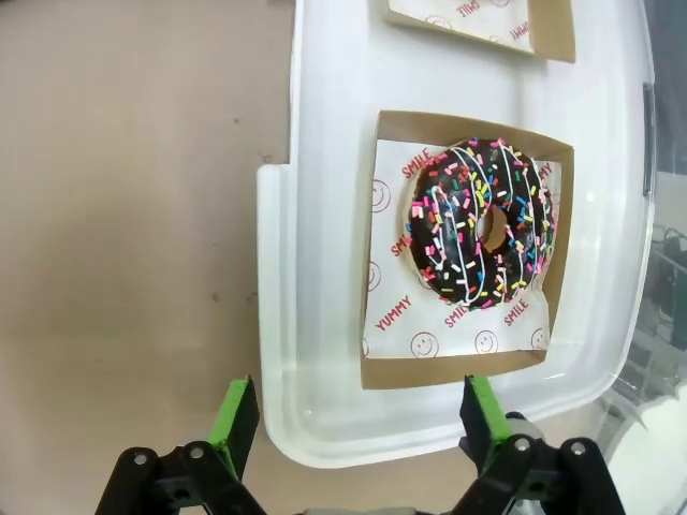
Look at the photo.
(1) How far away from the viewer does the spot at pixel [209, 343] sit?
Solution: 21.3 centimetres.
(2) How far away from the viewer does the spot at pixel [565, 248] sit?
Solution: 21.3 centimetres.
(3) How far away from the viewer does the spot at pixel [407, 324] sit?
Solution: 23.0 centimetres.
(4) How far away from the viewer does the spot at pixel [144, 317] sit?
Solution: 20.1 centimetres.
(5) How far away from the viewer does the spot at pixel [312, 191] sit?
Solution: 19.9 centimetres.
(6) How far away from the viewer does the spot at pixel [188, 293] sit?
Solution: 20.4 centimetres.
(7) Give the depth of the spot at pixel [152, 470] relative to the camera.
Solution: 8.2 centimetres.
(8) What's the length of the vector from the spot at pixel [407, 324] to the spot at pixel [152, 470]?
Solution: 17.3 centimetres.
